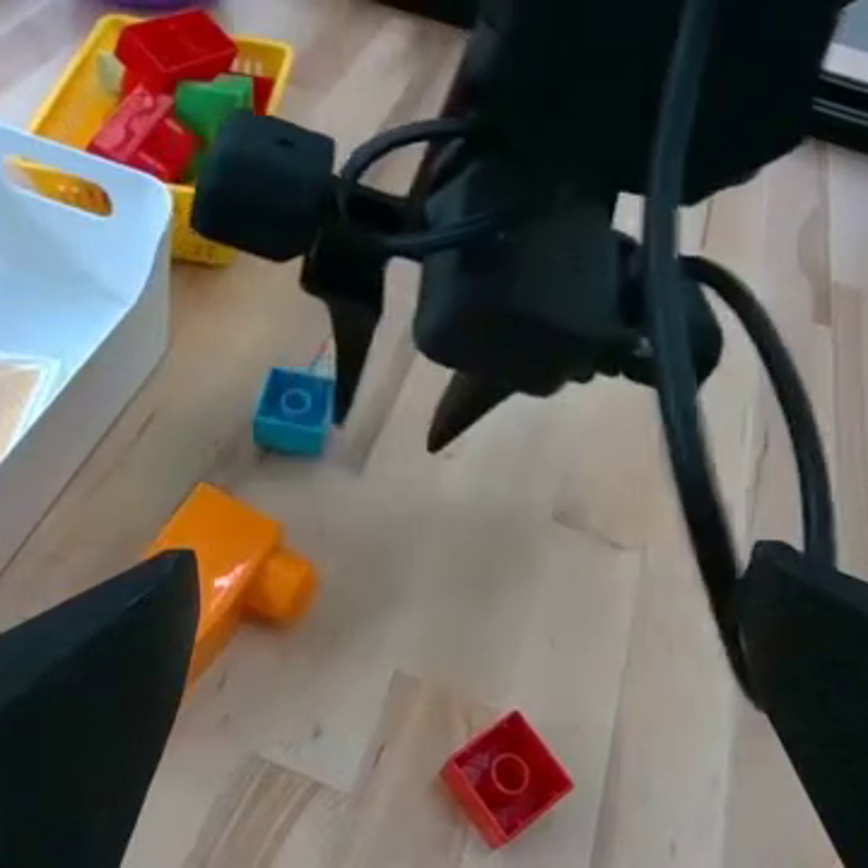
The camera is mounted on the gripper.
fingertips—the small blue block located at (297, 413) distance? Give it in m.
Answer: 0.244 m
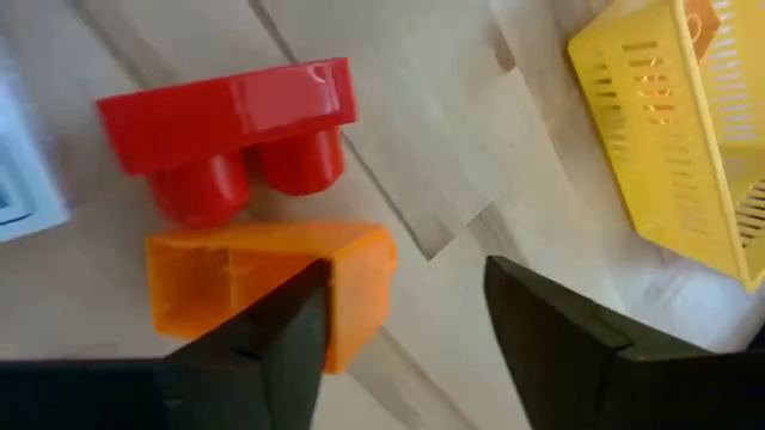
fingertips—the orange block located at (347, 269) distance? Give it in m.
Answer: 0.021 m
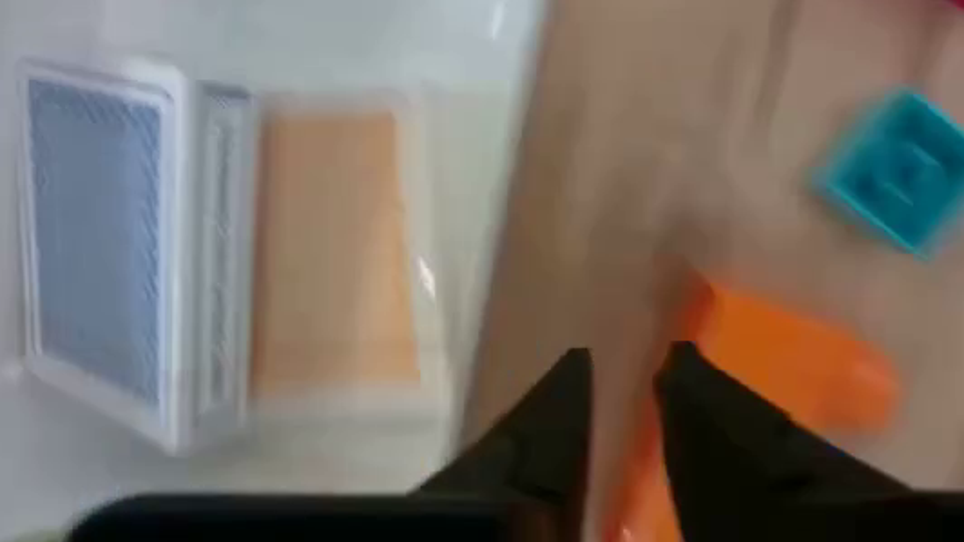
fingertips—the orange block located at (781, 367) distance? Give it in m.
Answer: 0.059 m
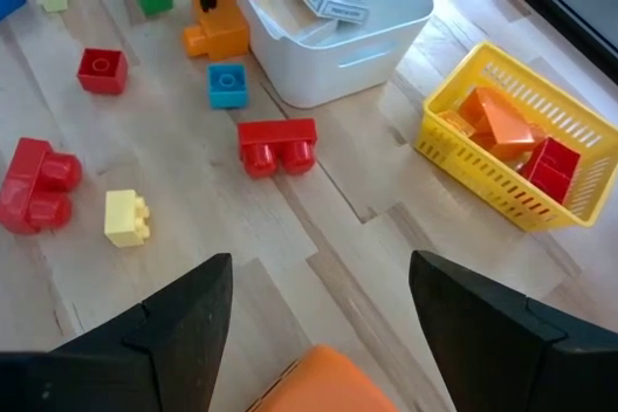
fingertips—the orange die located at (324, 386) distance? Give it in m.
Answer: 0.106 m
